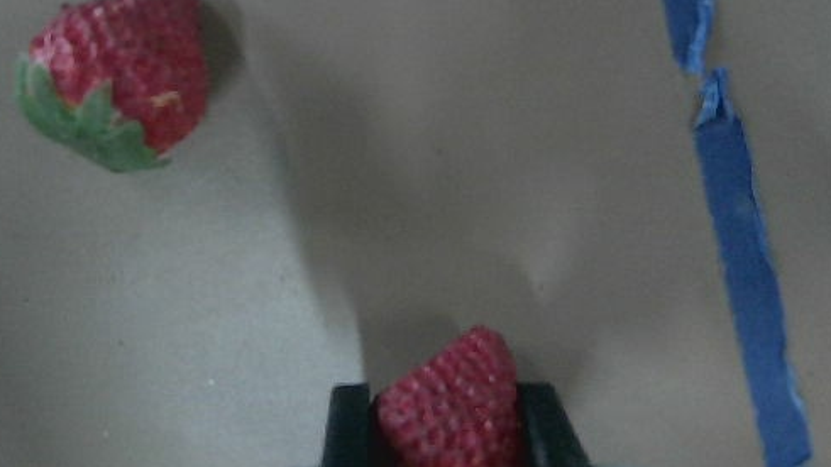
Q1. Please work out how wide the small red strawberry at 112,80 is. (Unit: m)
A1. My estimate is 0.031 m.

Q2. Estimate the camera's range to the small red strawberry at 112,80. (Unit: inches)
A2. Estimated at 5.1 in.

